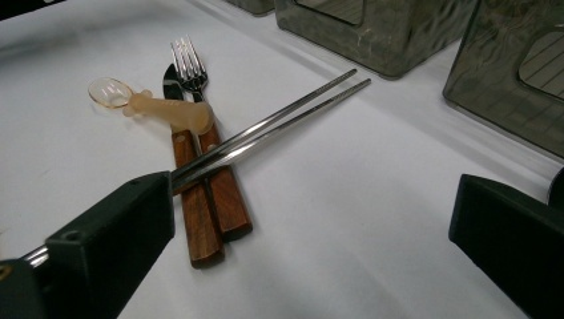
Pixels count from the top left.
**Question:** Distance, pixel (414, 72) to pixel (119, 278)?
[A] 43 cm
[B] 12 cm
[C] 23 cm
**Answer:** [C]

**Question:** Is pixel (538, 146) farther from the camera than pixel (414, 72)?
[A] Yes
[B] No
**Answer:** [B]

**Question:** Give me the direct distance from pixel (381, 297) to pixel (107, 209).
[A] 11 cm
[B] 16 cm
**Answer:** [A]

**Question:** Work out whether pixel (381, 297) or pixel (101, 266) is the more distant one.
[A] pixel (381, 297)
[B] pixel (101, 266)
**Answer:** [A]

